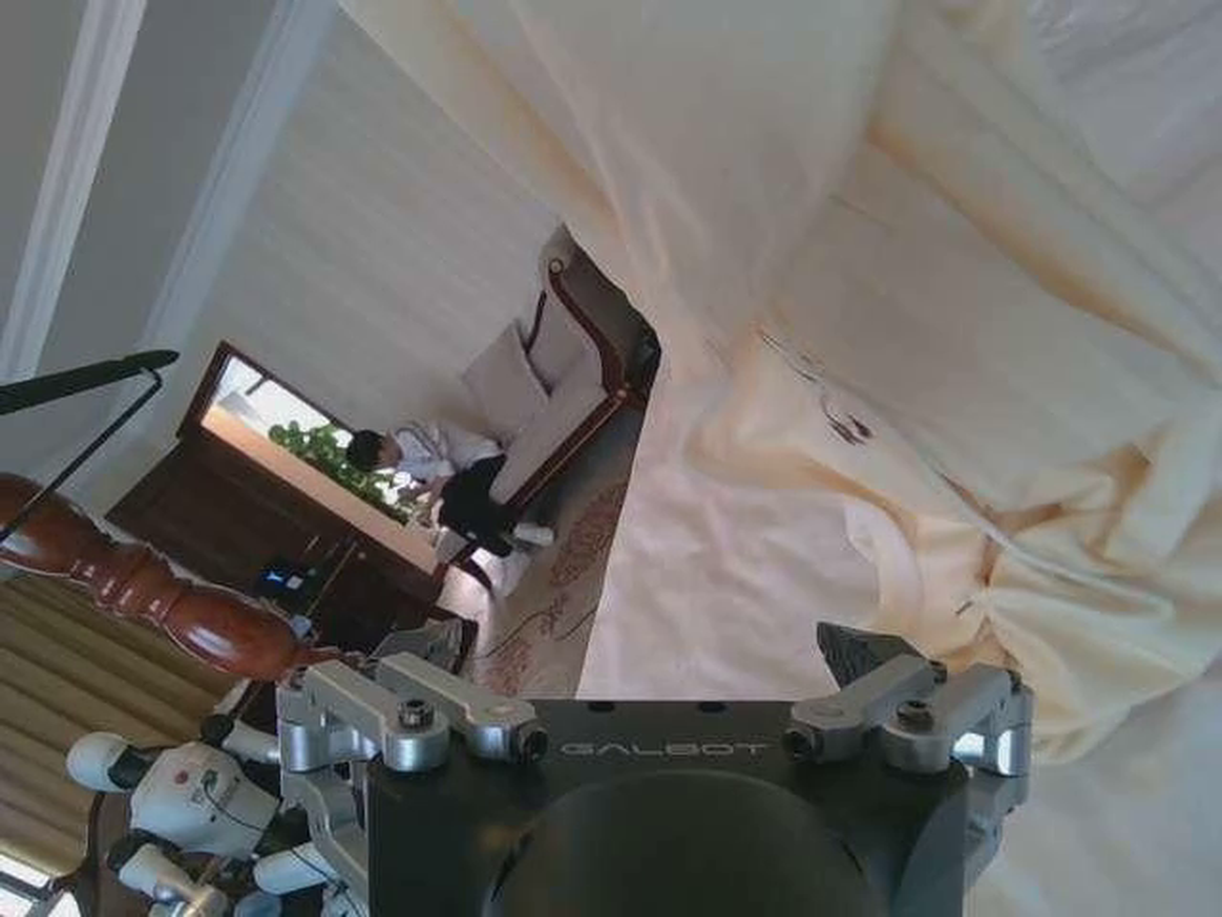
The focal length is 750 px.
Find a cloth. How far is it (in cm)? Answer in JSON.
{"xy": [440, 449], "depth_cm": 379.1}
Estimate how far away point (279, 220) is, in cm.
404.4
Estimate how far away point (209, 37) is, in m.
3.081
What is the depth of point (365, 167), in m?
3.803
